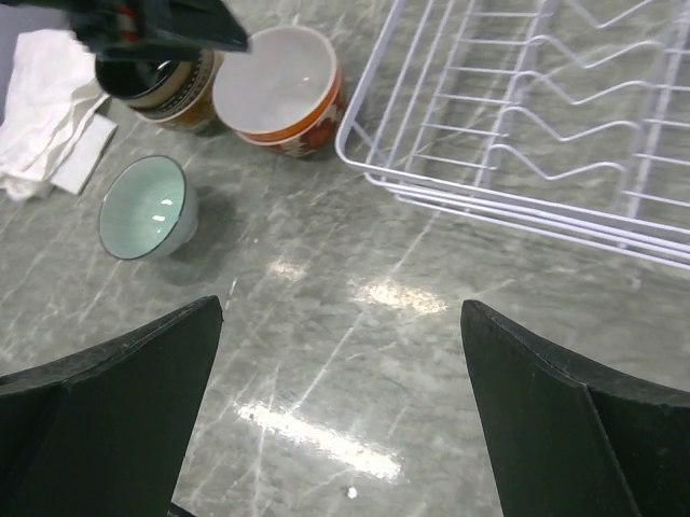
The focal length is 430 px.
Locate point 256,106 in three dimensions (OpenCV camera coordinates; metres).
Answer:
(-0.098, -0.151, 0.425)

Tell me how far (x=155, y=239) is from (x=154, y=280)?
0.046 m

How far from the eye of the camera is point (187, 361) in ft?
0.403

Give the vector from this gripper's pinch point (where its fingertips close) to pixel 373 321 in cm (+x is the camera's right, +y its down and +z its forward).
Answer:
(2.3, 3.7, 21.4)

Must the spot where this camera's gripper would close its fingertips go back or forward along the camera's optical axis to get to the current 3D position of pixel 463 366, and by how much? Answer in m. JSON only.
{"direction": "forward", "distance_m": 0.178}

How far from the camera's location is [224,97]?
38.9 cm

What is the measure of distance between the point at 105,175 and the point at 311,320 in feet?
1.205

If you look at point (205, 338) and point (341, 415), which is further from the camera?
point (341, 415)

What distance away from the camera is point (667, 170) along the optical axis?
314mm

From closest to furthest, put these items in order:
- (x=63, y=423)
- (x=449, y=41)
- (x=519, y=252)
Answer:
1. (x=63, y=423)
2. (x=519, y=252)
3. (x=449, y=41)

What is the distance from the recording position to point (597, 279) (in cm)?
31.1

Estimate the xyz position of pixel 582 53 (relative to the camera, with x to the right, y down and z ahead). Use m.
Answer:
(0.199, -0.176, 0.364)

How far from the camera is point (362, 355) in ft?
1.173

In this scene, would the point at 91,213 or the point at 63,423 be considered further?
the point at 91,213

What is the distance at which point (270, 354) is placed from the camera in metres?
0.389

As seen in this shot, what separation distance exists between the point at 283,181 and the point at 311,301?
0.438ft

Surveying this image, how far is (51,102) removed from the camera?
585mm

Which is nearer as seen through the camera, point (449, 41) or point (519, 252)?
point (519, 252)

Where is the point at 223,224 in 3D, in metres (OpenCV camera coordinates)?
(-0.138, -0.034, 0.452)

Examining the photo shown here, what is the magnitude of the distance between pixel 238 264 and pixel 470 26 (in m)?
0.330

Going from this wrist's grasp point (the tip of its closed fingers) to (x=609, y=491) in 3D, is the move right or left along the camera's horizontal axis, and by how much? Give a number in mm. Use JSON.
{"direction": "right", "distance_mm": 45}

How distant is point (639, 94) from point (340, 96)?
0.246m

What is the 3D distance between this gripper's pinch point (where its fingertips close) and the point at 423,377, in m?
0.211

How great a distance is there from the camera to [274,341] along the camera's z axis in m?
0.391

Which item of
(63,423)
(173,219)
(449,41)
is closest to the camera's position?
(63,423)

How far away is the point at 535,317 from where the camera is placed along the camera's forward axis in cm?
31.9

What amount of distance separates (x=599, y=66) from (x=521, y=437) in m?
0.370
